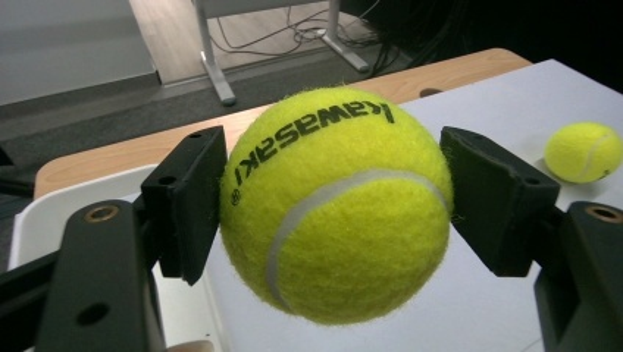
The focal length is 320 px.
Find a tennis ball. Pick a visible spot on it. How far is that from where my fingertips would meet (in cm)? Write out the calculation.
Where the fingertips would meet: pixel (325, 162), depth ≈ 10.8 cm
Tennis ball: pixel (335, 187), depth ≈ 5.9 cm
Ahead = object depth - fingertip depth = 5.9 - 10.8 = -4.9 cm
Right of the fingertips ≈ 0.0 cm
Down from the fingertips ≈ 0.7 cm
Distance = sqrt(ahead^2 + right^2 + down^2) = sqrt((-4.9)^2 + 0.0^2 + 0.7^2) = 4.9 cm
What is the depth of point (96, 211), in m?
0.071
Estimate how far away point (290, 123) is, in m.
0.066
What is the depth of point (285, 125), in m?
0.067
